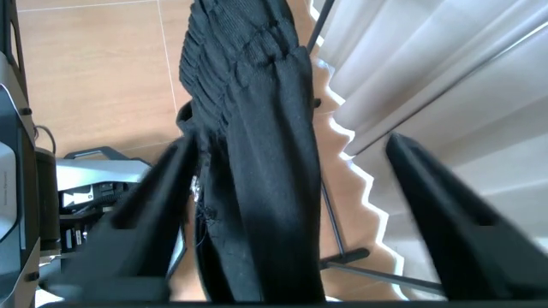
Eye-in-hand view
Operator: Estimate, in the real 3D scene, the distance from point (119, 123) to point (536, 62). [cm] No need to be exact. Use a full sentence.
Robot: Between point (119, 123) and point (536, 62), the distance is 140 cm.
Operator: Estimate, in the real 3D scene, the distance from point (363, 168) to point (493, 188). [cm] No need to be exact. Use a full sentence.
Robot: Between point (363, 168) and point (493, 188), the distance is 61 cm.
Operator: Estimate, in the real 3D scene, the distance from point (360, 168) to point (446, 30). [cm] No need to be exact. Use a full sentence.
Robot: Between point (360, 168) and point (446, 30), the distance is 72 cm.
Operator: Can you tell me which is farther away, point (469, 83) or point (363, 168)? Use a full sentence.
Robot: Of point (469, 83) and point (363, 168), the more remote from the camera is point (363, 168).
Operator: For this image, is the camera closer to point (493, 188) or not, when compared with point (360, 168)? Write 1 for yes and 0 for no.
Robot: 1
